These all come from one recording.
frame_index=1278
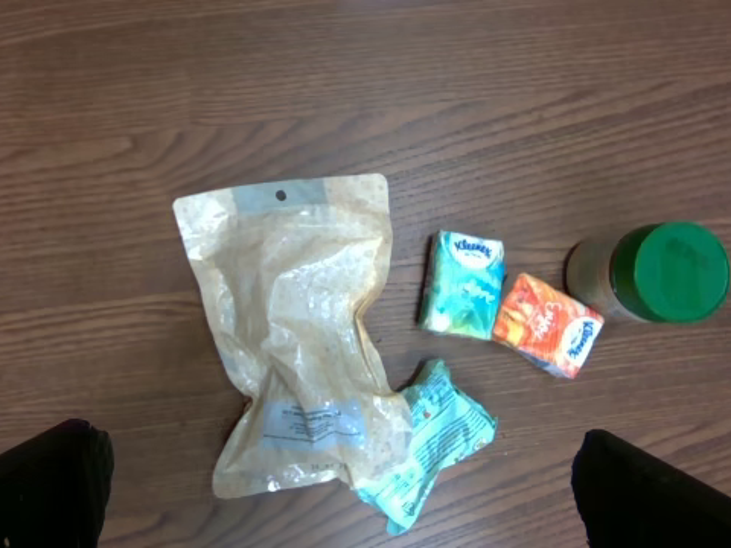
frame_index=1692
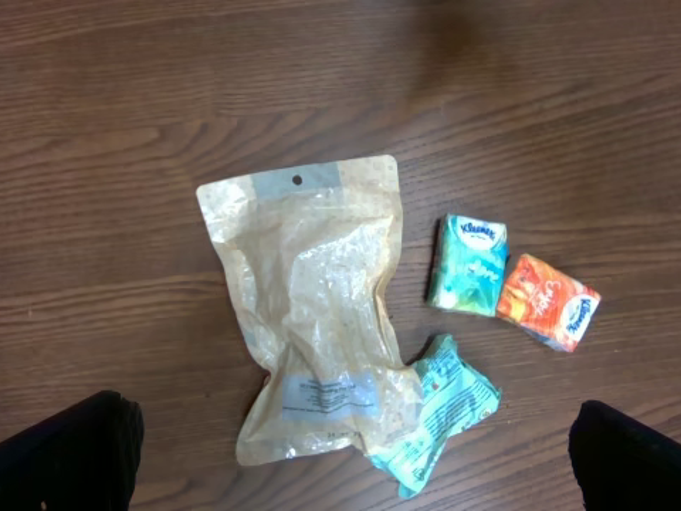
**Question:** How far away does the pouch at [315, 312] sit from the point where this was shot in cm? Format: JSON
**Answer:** {"value_cm": 33.1}

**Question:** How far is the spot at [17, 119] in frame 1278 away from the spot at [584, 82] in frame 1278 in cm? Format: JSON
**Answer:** {"value_cm": 45.0}

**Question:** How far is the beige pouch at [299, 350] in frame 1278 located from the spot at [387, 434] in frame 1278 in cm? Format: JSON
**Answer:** {"value_cm": 8.7}

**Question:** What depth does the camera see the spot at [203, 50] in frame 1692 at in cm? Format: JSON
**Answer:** {"value_cm": 38.3}

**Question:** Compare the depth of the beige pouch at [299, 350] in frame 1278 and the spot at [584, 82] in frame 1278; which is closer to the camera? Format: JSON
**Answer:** {"value": "beige pouch at [299, 350] in frame 1278"}

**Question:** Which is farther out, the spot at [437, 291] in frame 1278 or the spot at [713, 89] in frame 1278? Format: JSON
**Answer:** {"value": "spot at [713, 89] in frame 1278"}

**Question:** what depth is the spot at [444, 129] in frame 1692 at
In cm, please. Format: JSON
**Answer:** {"value_cm": 39.0}

